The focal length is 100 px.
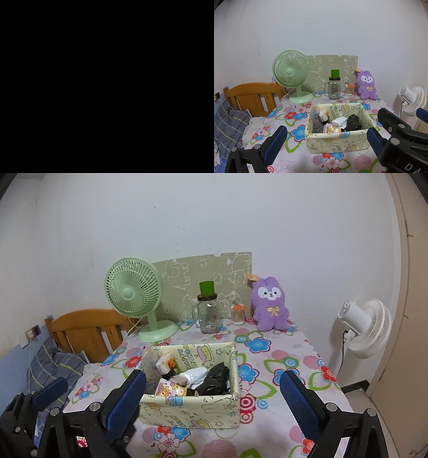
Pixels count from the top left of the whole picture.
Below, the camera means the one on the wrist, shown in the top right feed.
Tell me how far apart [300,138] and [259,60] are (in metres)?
0.722

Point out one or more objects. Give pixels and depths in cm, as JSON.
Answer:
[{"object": "green desk fan", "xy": [293, 74], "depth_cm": 47.9}, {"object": "purple plush bunny", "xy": [367, 87], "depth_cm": 58.0}, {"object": "grey sock", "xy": [317, 129], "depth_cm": 27.2}, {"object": "wooden bed headboard", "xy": [252, 96], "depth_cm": 74.9}, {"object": "white rolled cloth", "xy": [340, 121], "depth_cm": 32.0}, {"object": "pale yellow fabric basket", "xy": [338, 142], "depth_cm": 21.8}]

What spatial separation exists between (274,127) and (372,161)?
40.7cm

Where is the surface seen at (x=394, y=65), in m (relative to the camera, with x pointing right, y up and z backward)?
(0.632, 0.206, -0.640)

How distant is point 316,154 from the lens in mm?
241

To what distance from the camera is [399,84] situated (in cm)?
68.5

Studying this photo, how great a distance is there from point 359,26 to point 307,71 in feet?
1.704

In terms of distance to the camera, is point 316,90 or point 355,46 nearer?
point 355,46

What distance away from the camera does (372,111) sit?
445mm

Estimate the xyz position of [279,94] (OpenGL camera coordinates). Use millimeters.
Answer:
(-336, -57, -721)

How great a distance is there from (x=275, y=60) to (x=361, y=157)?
1.868ft

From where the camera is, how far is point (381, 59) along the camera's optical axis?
636 mm

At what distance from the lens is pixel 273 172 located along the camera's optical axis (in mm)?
162

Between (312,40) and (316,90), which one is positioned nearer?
(312,40)

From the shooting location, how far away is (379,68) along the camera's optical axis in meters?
0.662

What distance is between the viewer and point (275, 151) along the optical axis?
70 millimetres

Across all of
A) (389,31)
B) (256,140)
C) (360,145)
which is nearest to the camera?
(360,145)

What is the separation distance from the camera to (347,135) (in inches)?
8.17
